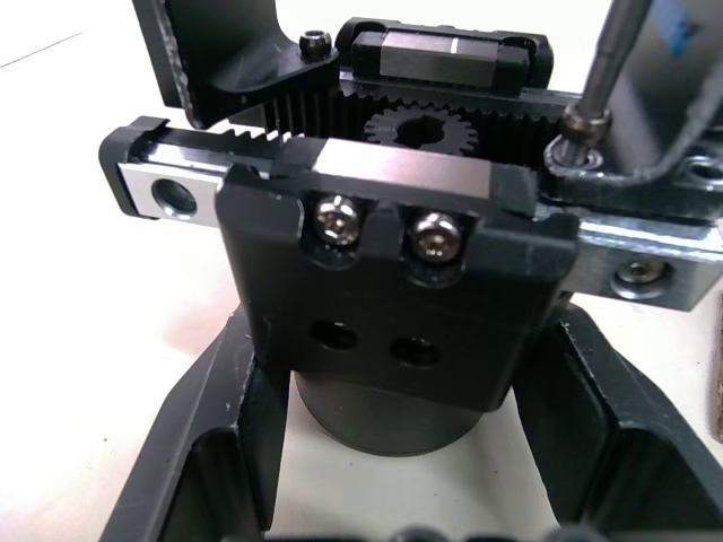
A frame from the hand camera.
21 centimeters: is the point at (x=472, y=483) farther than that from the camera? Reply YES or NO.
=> NO
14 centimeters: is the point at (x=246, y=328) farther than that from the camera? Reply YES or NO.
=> NO
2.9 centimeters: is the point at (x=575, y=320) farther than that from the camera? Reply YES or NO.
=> YES
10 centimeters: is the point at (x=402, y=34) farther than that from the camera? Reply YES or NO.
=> NO
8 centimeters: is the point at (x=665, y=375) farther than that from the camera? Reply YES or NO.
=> YES
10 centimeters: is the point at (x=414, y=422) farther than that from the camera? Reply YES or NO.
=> NO
